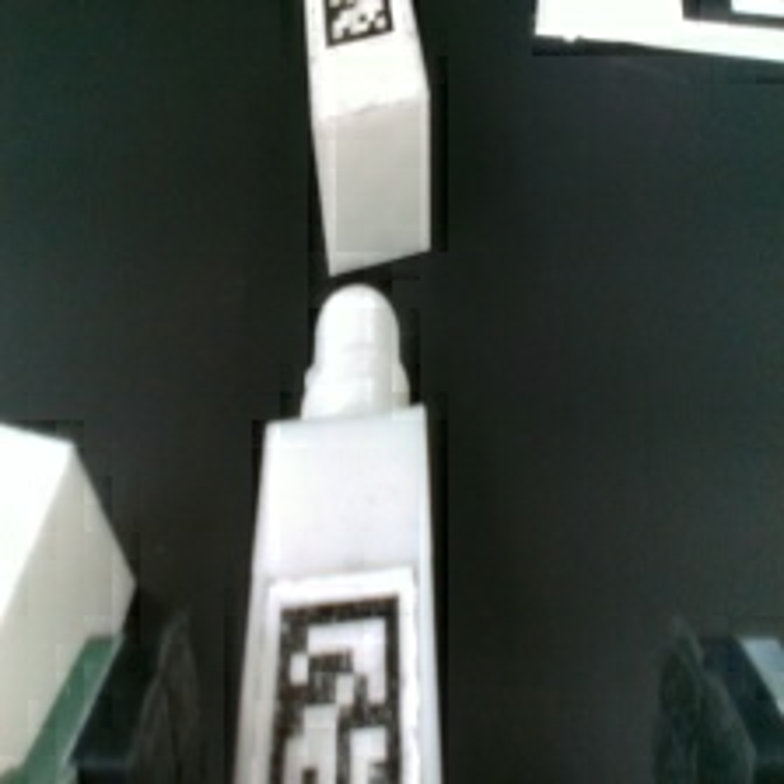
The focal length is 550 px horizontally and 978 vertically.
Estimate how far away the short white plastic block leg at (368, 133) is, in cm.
14.2
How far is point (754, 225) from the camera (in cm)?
15.8
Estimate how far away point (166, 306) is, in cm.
16.2
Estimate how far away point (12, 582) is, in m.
0.093
